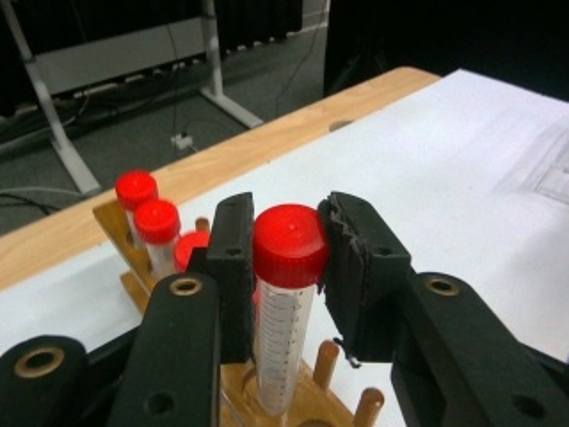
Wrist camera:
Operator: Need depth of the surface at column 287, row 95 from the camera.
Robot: 194.7 cm
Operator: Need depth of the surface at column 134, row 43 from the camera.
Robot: 153.6 cm
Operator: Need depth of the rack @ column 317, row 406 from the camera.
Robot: 16.0 cm
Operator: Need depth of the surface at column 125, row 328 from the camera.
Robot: 27.9 cm
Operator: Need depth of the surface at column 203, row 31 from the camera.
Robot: 168.5 cm
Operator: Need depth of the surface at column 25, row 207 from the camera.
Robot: 130.4 cm
